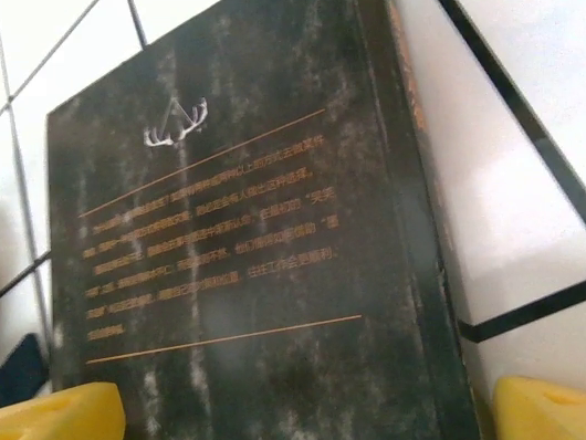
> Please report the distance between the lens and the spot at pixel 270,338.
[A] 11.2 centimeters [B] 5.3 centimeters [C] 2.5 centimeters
A
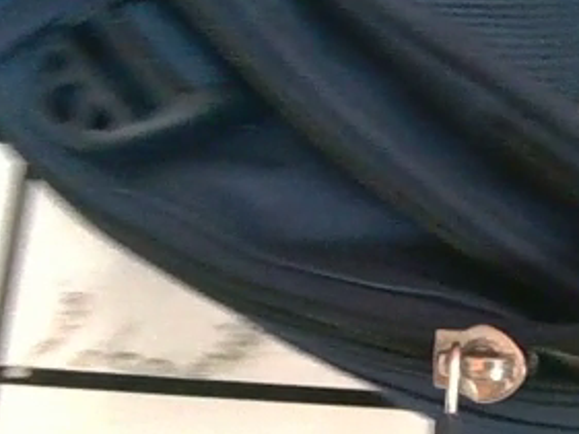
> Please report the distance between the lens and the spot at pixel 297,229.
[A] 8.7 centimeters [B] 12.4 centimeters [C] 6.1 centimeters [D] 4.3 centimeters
B
